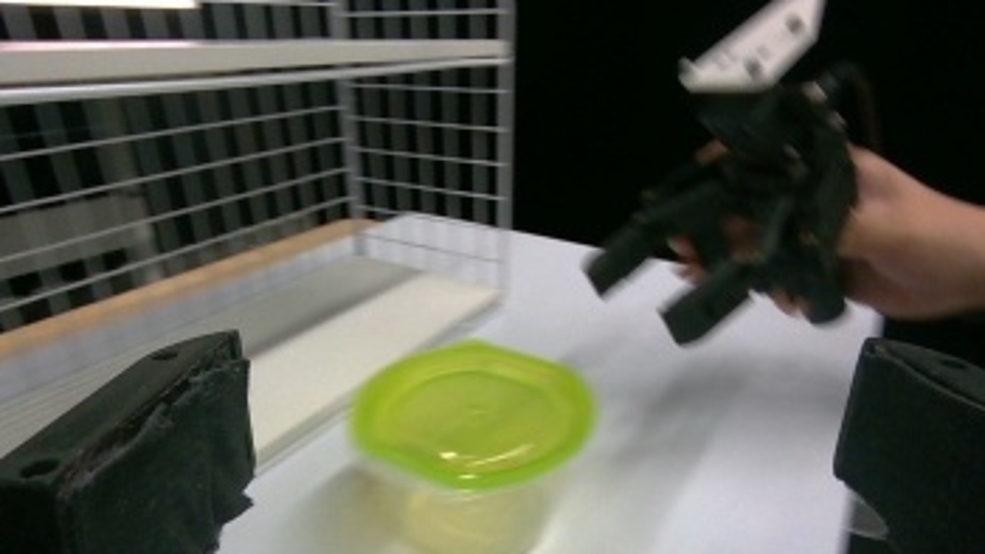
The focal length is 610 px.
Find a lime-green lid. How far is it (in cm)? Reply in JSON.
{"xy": [471, 414], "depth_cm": 27.4}
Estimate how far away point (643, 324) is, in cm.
47.7
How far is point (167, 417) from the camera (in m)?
0.070
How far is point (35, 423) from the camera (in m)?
0.329
